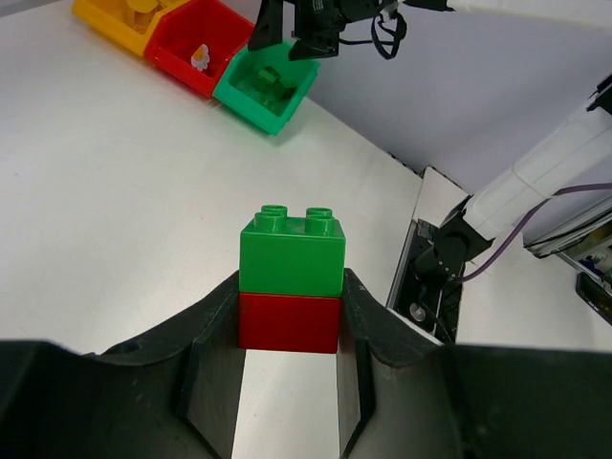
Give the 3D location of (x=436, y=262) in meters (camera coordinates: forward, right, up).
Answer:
(0.562, 0.202, -0.041)

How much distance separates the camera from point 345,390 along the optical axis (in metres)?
0.093

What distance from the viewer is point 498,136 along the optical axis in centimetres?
71.9

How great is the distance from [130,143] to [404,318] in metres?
0.463

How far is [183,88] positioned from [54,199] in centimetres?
28.8

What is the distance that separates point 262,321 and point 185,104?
1.856ft

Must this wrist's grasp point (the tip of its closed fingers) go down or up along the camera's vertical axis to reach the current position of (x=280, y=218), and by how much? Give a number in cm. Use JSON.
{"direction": "up", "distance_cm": 2.2}

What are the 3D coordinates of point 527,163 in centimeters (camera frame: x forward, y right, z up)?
(43.4, 26.4, 8.4)

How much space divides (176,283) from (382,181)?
43.8cm

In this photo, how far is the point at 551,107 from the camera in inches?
25.72

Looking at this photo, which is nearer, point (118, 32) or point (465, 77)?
point (118, 32)

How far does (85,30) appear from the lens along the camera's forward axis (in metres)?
0.589

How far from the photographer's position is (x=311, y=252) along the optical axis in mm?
108

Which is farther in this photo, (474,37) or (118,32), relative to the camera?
(474,37)

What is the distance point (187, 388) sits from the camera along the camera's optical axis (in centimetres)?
6.7

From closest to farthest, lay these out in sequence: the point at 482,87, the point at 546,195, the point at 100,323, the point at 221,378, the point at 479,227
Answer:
the point at 221,378 < the point at 100,323 < the point at 546,195 < the point at 479,227 < the point at 482,87

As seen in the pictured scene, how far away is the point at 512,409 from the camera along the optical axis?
0.031 metres

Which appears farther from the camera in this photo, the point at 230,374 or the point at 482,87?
the point at 482,87

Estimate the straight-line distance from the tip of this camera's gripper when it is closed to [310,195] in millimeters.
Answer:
465

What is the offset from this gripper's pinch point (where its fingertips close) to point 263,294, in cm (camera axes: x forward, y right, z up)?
(-3.8, -0.6, -0.1)

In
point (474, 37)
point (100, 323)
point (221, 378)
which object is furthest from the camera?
point (474, 37)

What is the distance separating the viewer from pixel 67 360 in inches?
1.52

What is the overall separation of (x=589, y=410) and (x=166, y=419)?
0.189 ft

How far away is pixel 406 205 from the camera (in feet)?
2.306

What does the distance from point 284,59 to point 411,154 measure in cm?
33.4

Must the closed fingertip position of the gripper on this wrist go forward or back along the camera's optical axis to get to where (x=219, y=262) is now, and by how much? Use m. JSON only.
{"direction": "forward", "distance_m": 0.323}

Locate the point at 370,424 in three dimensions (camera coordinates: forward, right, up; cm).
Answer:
(6.6, 1.2, -3.4)
